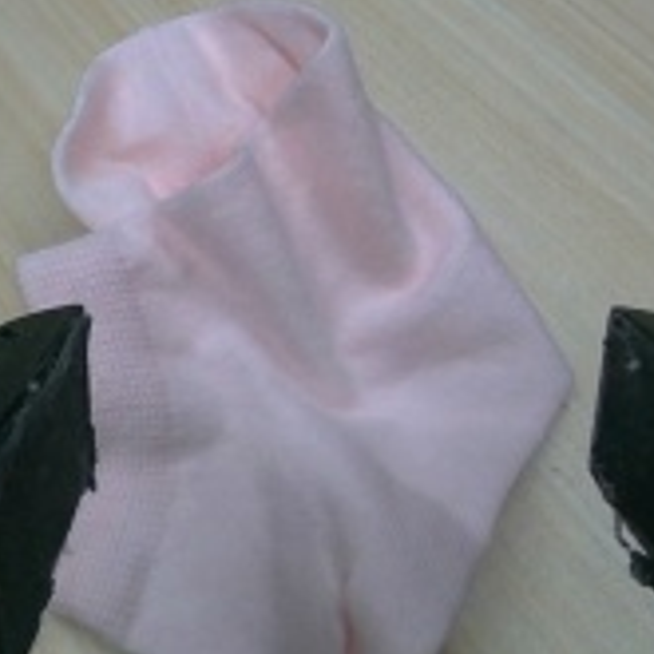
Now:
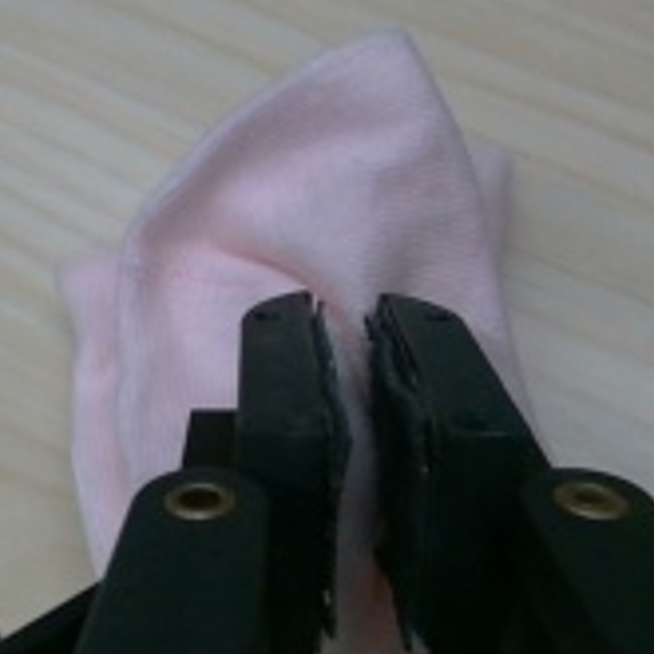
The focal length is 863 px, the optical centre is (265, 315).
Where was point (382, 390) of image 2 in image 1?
on the gripper
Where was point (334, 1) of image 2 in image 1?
out of view
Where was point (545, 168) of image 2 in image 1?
out of view
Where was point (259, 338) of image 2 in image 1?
on the gripper
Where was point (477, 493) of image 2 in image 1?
on the gripper
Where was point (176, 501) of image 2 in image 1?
on the gripper
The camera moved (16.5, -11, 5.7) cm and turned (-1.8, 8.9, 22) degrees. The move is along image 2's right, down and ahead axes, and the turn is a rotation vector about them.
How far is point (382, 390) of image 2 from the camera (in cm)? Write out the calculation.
Same point in image 1: it moves with the camera, so can't triangulate
Depth by eye ~ 9.0 cm
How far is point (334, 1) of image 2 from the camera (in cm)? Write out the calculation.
Same point in image 1: out of view, so can't triangulate
Depth by eye ~ 17.4 cm
